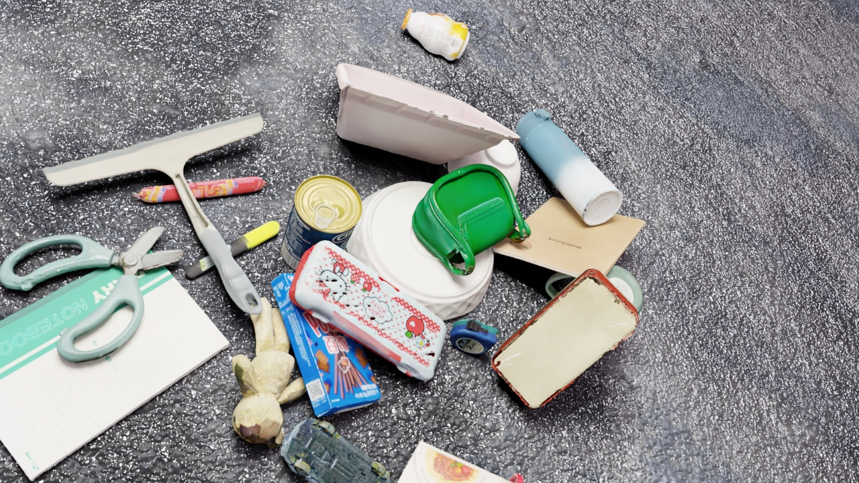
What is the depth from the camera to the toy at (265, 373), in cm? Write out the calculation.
Opposite edges: (267, 299), (266, 444)
Physical size parallel to the image plane ≈ 15.1 cm
Apparent size = √((267 − 266)² + (444 − 299)²) = 145 px
Focal length ≈ 620 px
Distance = focal length × physical size / apparent size = 620 × 15.1 / 145 = 64.6 cm
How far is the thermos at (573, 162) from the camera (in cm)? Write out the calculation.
Opposite edges: (521, 117), (611, 217)
Physical size parallel to the image plane ≈ 20.3 cm
Apparent size = √((611 − 521)² + (217 − 117)²) = 135 px
Distance = focal length × physical size / apparent size = 620 × 20.3 / 135 = 93.2 cm
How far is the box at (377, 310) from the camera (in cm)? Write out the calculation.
Opposite edges: (299, 263), (441, 352)
Physical size parallel to the image plane ≈ 18.7 cm
Apparent size = √((441 − 299)² + (352 − 263)²) = 168 px
Distance = focal length × physical size / apparent size = 620 × 18.7 / 168 = 69.0 cm
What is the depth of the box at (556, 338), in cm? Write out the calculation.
Opposite edges: (510, 387), (619, 291)
Physical size parallel to the image plane ≈ 17.1 cm
Apparent size = √((619 − 510)² + (387 − 291)²) = 145 px
Distance = focal length × physical size / apparent size = 620 × 17.1 / 145 = 73.1 cm
